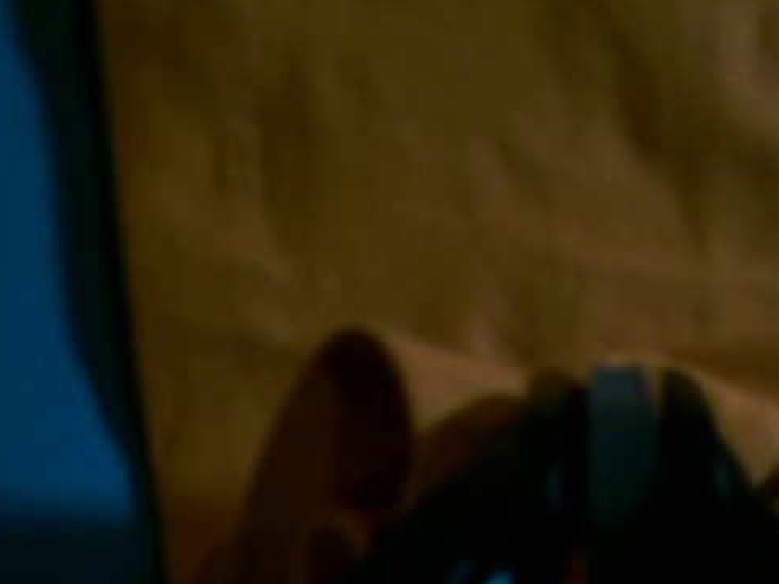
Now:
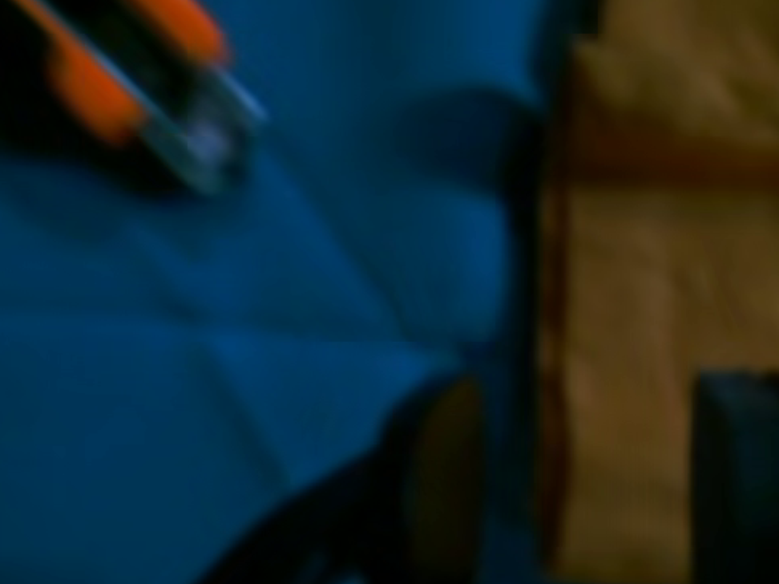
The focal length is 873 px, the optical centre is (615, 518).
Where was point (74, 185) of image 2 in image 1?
out of view
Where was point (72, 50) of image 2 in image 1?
out of view
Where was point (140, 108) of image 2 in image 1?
out of view
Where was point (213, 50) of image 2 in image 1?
out of view
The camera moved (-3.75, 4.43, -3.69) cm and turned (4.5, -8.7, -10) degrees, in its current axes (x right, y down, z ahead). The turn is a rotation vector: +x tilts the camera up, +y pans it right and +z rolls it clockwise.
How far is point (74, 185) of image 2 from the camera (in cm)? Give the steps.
Match in image 1: out of view, so can't triangulate
Depth ≈ 15.8 cm
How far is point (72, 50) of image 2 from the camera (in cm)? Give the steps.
Match in image 1: out of view, so can't triangulate
Depth ≈ 14.7 cm
